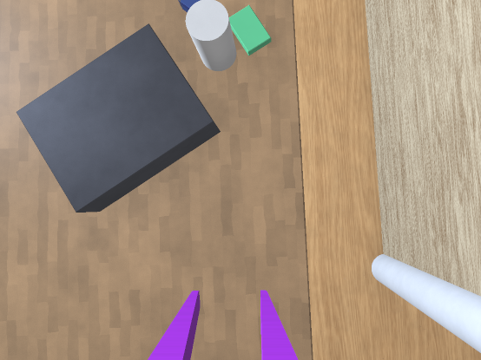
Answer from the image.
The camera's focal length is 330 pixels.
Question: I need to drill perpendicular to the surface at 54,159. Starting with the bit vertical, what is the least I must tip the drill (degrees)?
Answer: 0

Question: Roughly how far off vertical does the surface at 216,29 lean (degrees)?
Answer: 90

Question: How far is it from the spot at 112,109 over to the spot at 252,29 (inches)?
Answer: 7.8

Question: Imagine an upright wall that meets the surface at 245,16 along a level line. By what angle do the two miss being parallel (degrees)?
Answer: 90

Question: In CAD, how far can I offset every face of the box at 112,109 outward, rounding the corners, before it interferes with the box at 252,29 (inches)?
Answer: 3.3

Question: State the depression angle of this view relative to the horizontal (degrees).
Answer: 83

